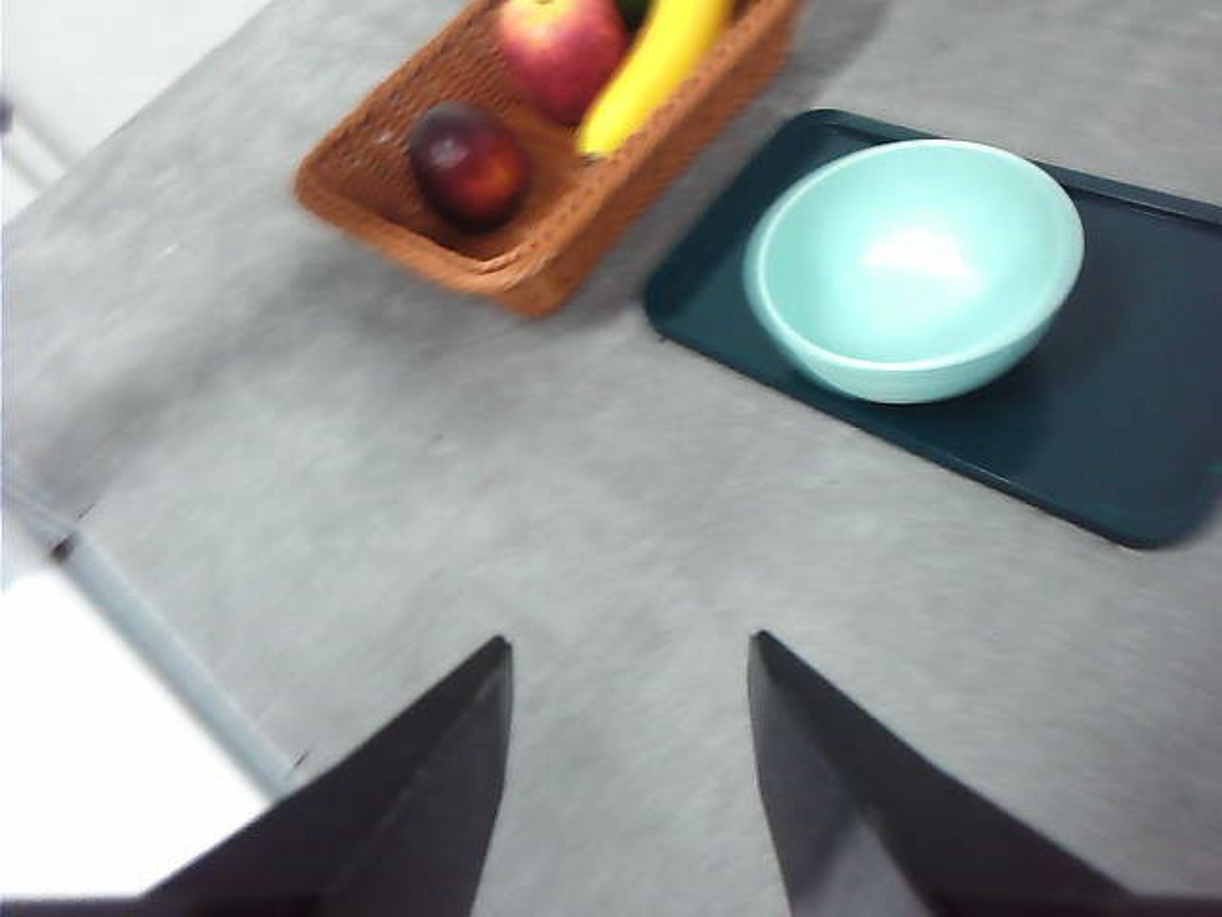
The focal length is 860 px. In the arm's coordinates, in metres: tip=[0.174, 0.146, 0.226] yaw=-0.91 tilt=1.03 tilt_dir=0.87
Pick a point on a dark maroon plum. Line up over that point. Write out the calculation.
Dark maroon plum: at (468, 167)
Going straight down, the gripper lands at: (826, 902)
Error right in the picture ~ -0.135 m
Error up in the picture ~ 0.344 m
Picture right, in the arm's axes = (cos(yaw), sin(yaw)) = (cos(-0.91), sin(-0.91)) = (0.614, -0.790)
Picture up, in the arm's axes = (-sin(yaw), cos(yaw)) = (0.790, 0.614)
Move = error right * picture right + error up * picture up = -0.135 * (0.614, -0.790) + 0.344 * (0.790, 0.614) = (0.189, 0.318) m
New position = tip + move = (0.174, 0.146) + (0.189, 0.318) = (0.363, 0.464) m
Length of the move = sqrt(0.189**2 + 0.318**2) = 0.370 m
Lined up before moving (within 0.02 m)? 0.370 >= 0.02, so no
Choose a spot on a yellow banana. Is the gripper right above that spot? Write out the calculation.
Yellow banana: at (650, 73)
Going straight down, the gripper lands at: (826, 902)
Error right in the picture ~ -0.034 m
Error up in the picture ~ 0.383 m
Picture right, in the arm's axes = (cos(yaw), sin(yaw)) = (cos(-0.91), sin(-0.91)) = (0.614, -0.790)
Picture up, in the arm's axes = (-sin(yaw), cos(yaw)) = (0.790, 0.614)
Move = error right * picture right + error up * picture up = -0.034 * (0.614, -0.790) + 0.383 * (0.790, 0.614) = (0.282, 0.262) m
New position = tip + move = (0.174, 0.146) + (0.282, 0.262) = (0.456, 0.408) m
Length of the move = sqrt(0.282**2 + 0.262**2) = 0.385 m
Lined up (within 0.02 m)? 0.385 >= 0.02, so no
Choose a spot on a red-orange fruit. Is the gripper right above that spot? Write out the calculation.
Red-orange fruit: at (558, 46)
Going straight down, the gripper lands at: (826, 902)
Error right in the picture ~ -0.083 m
Error up in the picture ~ 0.416 m
Picture right, in the arm's axes = (cos(yaw), sin(yaw)) = (cos(-0.91), sin(-0.91)) = (0.614, -0.790)
Picture up, in the arm's axes = (-sin(yaw), cos(yaw)) = (0.790, 0.614)
Move = error right * picture right + error up * picture up = -0.083 * (0.614, -0.790) + 0.416 * (0.790, 0.614) = (0.278, 0.321) m
New position = tip + move = (0.174, 0.146) + (0.278, 0.321) = (0.452, 0.467) m
Length of the move = sqrt(0.278**2 + 0.321**2) = 0.425 m
Lined up (within 0.02 m)? 0.425 >= 0.02, so no
